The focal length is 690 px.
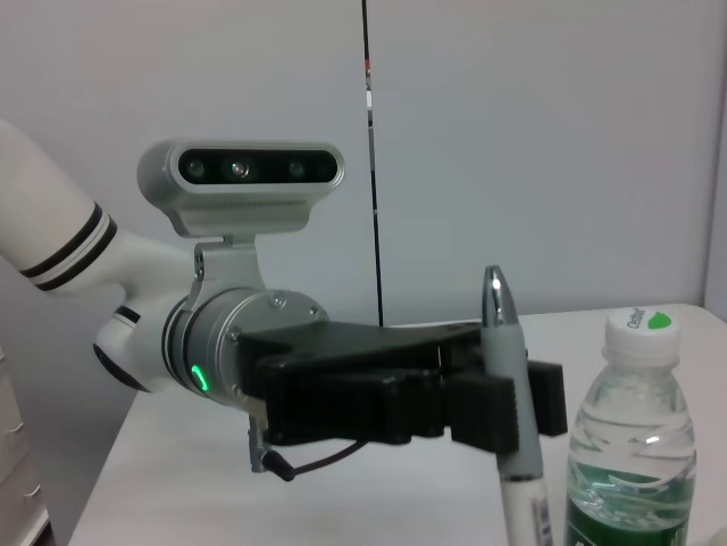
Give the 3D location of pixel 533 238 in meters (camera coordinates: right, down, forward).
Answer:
(0.177, -0.040, 0.750)

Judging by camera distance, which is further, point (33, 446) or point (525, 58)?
point (33, 446)

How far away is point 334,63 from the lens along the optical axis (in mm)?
679

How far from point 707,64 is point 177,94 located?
1.725ft

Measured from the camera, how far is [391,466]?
51.2 centimetres

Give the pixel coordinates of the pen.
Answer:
(511, 465)

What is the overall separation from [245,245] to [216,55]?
1.297 feet

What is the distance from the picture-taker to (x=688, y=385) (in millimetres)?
607

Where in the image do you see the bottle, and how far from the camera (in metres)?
[631, 433], 0.319 metres

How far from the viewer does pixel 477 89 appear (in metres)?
0.695

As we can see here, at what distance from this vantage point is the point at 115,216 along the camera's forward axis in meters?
0.711

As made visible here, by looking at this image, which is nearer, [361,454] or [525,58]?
[361,454]

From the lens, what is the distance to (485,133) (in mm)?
710

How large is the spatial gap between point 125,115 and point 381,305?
1.077 ft

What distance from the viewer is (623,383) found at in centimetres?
32.0

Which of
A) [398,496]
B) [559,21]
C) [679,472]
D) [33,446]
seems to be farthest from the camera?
[33,446]

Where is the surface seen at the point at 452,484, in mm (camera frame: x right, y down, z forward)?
(58, 149, 491)

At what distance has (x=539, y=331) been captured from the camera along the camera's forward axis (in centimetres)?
72.2

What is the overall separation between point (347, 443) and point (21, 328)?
0.406 m
